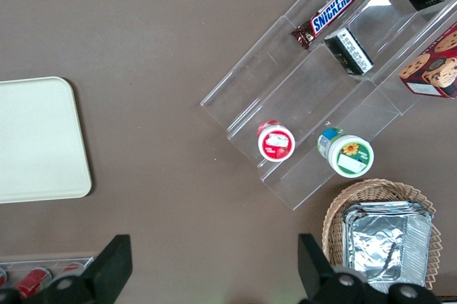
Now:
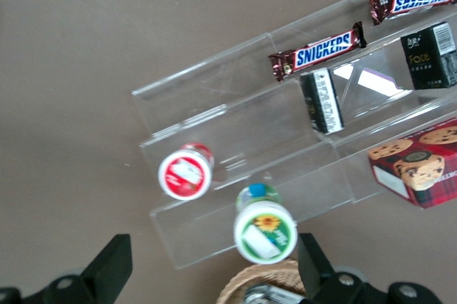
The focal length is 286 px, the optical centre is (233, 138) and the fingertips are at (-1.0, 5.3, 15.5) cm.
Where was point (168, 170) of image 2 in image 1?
[265, 145]
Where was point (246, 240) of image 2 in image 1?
[341, 165]
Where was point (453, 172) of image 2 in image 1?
out of view
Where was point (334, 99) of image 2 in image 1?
[359, 47]
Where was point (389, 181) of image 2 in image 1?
[422, 89]
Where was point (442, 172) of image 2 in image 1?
out of view
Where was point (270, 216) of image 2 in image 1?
[350, 144]
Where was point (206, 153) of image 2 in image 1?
[280, 124]
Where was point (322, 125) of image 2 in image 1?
[356, 69]
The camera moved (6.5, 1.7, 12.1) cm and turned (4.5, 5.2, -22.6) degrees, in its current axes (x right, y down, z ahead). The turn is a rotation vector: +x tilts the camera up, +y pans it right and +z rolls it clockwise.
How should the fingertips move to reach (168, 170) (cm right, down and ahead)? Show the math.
In image 1: (265, 145)
Lens distortion: small
With the camera's turn undone = (265, 145) rotated by (-4.5, -5.2, 22.6) degrees = (230, 174)
Shift in x = 230 - 168 = 62 px
Pixels from centre = 230 - 233 = -3 px
Depth = (focal length * move right - pixels from centre * move ahead) / shift = (286 * 6.5 - (-3) * 12.1) / 62 = (1859 - (-36.3)) / 62 = 1895.3 / 62 = 30.6 cm
Right of the camera = (x - centre x) * depth / focal length = (168 - 233) * 30.6 / 286 = -7.0 cm
Down from the camera = (y - centre y) * depth / focal length = (170 - 138) * 30.6 / 286 = 3.4 cm
From the fingertips = (right, down, depth) - fingertips = (-7.0, 3.4, 30.6) - (-1.0, 5.3, 15.5) = (-6.0, -1.9, 15.1) cm
Between the fingers? no
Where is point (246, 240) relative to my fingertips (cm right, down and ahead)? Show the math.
In image 1: (341, 165)
Lens distortion: small
With the camera's turn undone = (341, 165) rotated by (-4.5, -5.2, 22.6) degrees = (292, 220)
Shift in x = 292 - 246 = 46 px
Pixels from centre = 292 - 233 = 59 px
Depth = (focal length * move right - pixels from centre * move ahead) / shift = (286 * 6.5 - 59 * 12.1) / 46 = (1859 - 713.9) / 46 = 1145.1 / 46 = 24.9 cm
Right of the camera = (x - centre x) * depth / focal length = (246 - 233) * 24.9 / 286 = 1.1 cm
Down from the camera = (y - centre y) * depth / focal length = (240 - 138) * 24.9 / 286 = 8.9 cm
From the fingertips = (right, down, depth) - fingertips = (1.1, 8.9, 24.9) - (-1.0, 5.3, 15.5) = (2.1, 3.6, 9.4) cm
Between the fingers? no
